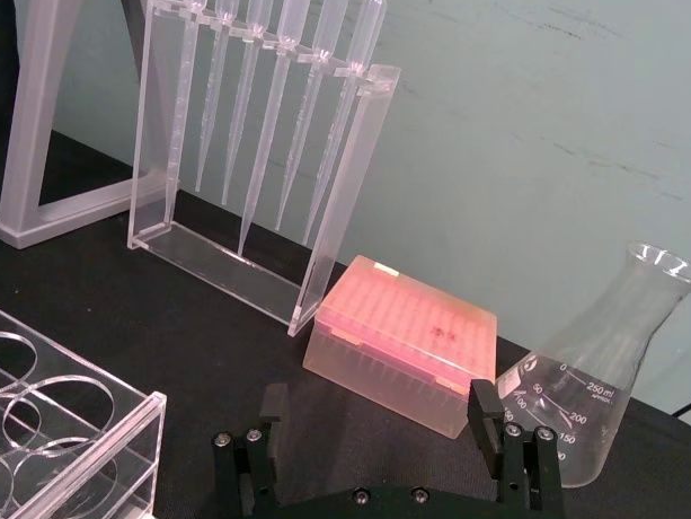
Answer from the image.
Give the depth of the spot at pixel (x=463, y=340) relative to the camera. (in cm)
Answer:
Approximately 28.3 cm.
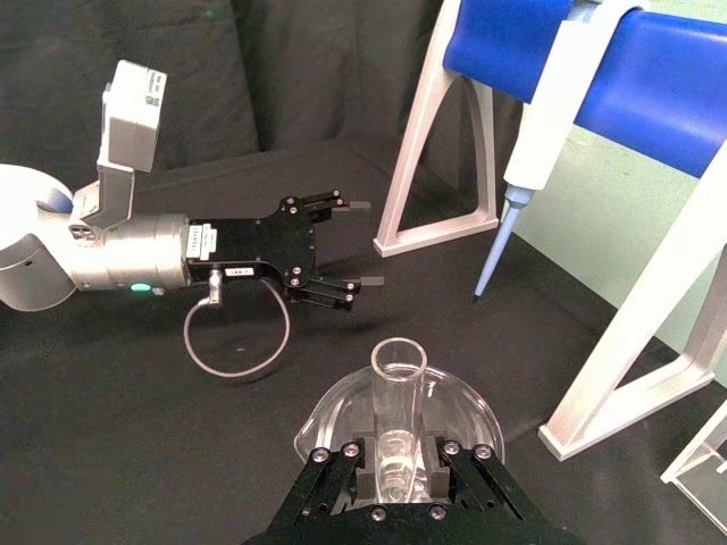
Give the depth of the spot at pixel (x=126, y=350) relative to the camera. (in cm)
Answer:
Approximately 41.2 cm.
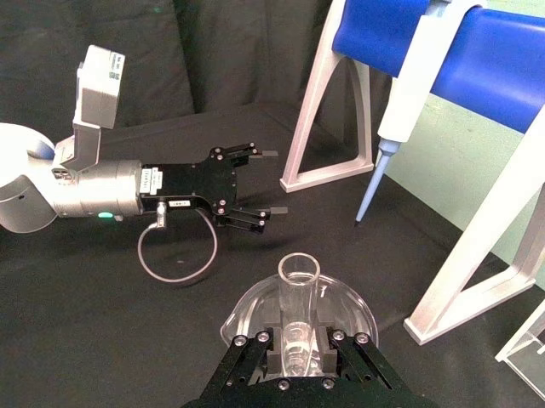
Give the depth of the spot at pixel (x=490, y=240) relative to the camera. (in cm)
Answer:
Approximately 25.8 cm.
